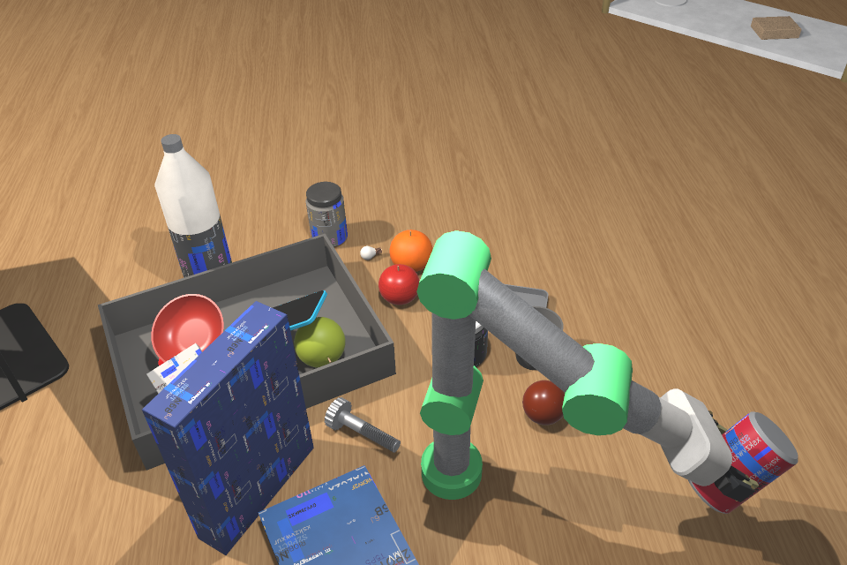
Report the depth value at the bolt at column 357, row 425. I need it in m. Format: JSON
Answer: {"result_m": 1.13}
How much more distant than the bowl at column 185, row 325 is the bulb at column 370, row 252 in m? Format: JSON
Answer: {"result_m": 0.19}
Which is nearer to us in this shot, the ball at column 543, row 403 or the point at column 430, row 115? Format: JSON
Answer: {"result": "ball at column 543, row 403"}
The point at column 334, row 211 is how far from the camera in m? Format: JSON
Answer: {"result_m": 1.42}
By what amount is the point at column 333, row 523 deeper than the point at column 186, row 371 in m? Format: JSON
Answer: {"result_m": 0.15}
